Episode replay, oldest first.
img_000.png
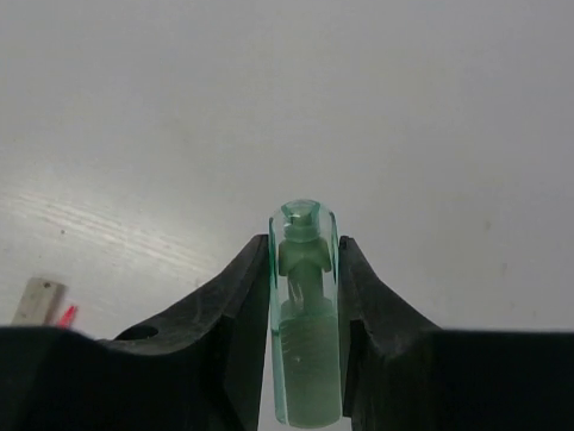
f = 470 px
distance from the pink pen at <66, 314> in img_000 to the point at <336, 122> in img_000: 24.8 centimeters
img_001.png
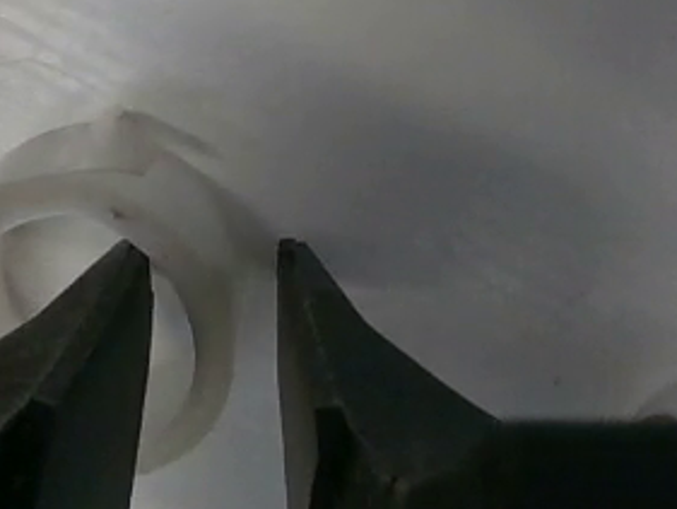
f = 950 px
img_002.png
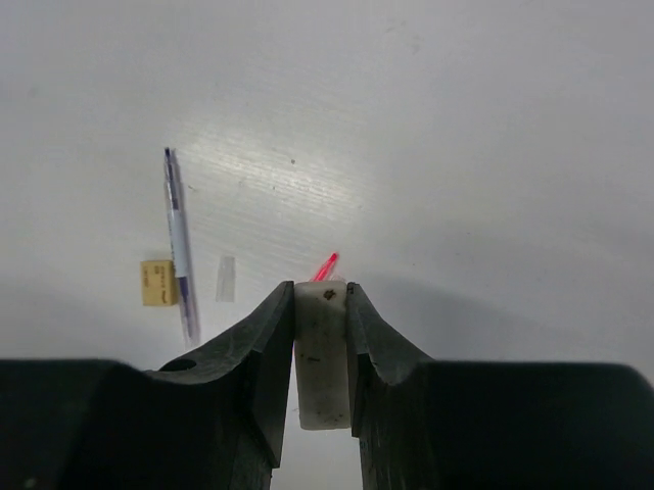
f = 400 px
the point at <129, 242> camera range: 29.6 centimeters
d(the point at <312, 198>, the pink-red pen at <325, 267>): 4.9 centimeters
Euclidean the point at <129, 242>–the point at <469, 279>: 24.7 centimeters
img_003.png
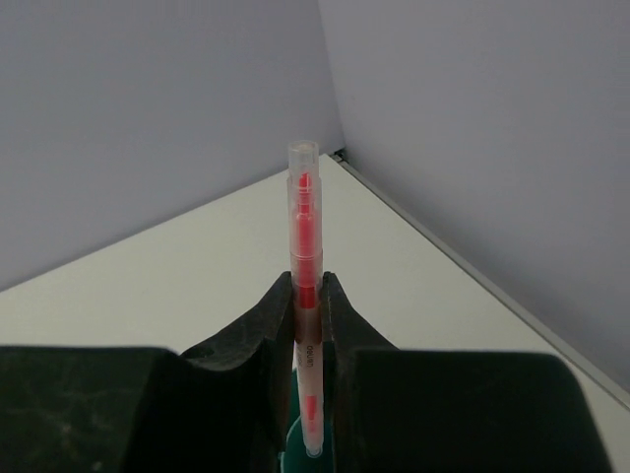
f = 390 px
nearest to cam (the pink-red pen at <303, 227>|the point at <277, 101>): the pink-red pen at <303, 227>
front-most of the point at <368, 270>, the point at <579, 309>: the point at <579, 309>
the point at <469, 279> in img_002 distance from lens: 27.3 centimeters
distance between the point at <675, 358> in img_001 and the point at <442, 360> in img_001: 3.7 centimeters
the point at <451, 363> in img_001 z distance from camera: 16.0 centimeters
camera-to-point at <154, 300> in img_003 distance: 48.1 centimeters
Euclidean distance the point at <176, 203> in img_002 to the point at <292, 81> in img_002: 12.0 centimeters
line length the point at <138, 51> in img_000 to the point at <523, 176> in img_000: 33.7 centimeters
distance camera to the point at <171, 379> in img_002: 3.3 centimeters
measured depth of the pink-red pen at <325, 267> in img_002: 28.0 centimeters
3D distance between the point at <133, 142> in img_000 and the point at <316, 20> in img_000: 18.4 centimeters
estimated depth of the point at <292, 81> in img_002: 27.8 centimeters
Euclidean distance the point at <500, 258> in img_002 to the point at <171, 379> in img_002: 26.8 centimeters
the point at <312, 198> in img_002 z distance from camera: 28.1 centimeters
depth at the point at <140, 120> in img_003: 53.3 centimeters
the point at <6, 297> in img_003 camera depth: 54.8 centimeters
